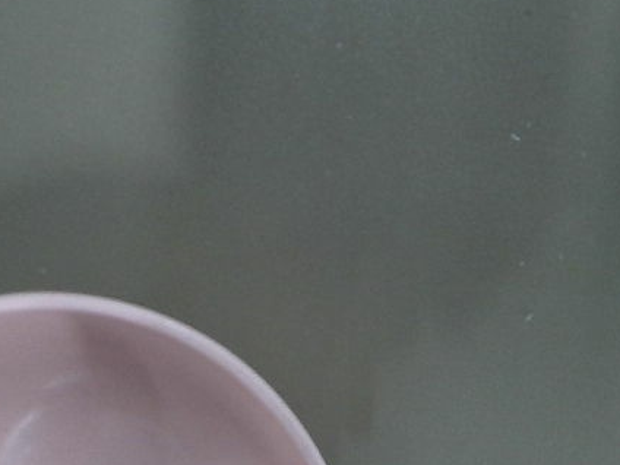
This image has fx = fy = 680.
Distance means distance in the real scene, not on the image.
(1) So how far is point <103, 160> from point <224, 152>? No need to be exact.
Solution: 3 cm
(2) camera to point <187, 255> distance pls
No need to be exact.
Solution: 19 cm
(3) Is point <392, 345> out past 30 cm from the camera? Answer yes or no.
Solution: no
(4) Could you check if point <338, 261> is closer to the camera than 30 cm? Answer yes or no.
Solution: yes
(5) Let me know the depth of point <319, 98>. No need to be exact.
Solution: 19 cm
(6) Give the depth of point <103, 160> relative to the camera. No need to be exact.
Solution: 19 cm
